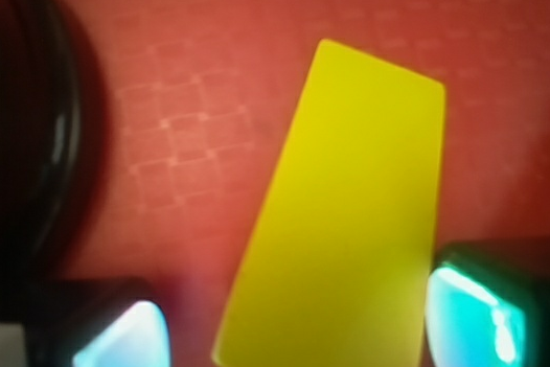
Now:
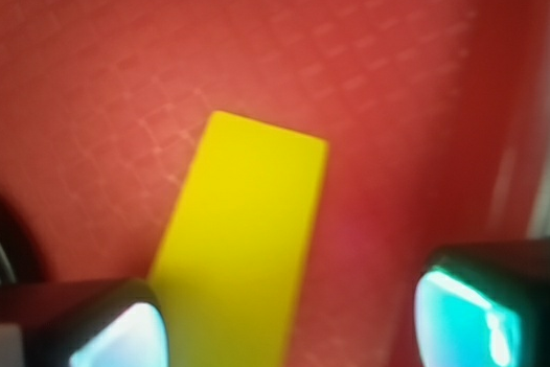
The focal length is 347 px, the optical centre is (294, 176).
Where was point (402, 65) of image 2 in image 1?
[537, 35]
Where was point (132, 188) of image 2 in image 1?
[221, 62]
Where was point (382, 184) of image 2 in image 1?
[491, 148]
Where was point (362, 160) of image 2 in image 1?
[478, 115]
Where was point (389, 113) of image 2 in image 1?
[515, 77]
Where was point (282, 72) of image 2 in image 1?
out of view
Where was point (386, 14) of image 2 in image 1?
out of view
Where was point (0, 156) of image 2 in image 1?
out of view
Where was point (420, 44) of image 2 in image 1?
out of view
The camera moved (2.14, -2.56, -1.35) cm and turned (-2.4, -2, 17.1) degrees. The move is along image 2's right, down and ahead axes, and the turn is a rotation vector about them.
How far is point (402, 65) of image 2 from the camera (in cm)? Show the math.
In image 1: (537, 35)
Lens distortion: too large to triangulate
Depth by eye ~ 9.1 cm
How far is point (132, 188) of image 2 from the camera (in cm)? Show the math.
In image 1: (221, 62)
Lens distortion: small
With the camera's turn undone = (221, 62) rotated by (2.4, 2, -17.1) degrees = (200, 72)
Shift in y = 72 - 188 = -116 px
Pixels from centre = 72 - 176 = -104 px
Depth = (focal length * move down - pixels from centre * move ahead) / shift = (347 * (-2.56) - (-104) * (-1.35)) / (-116) = (-888.32 - 140.4) / (-116) = -1028.72 / (-116) = 8.9 cm
